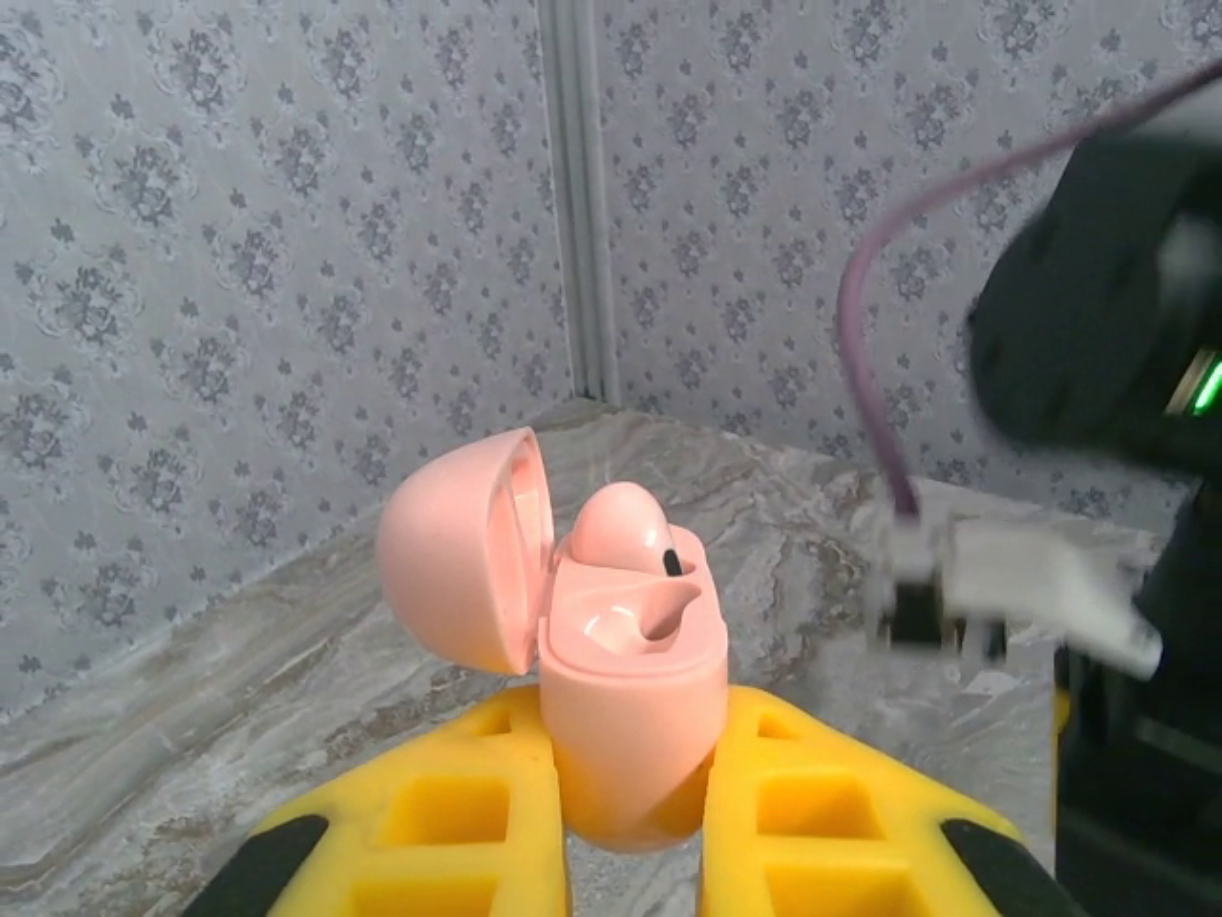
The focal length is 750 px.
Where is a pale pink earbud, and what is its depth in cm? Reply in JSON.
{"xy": [621, 530], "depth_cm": 9.5}
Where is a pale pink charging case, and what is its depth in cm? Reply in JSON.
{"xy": [625, 774], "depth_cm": 7.2}
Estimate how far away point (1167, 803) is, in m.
0.181
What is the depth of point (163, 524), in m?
0.548
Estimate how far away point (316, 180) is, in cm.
58.9
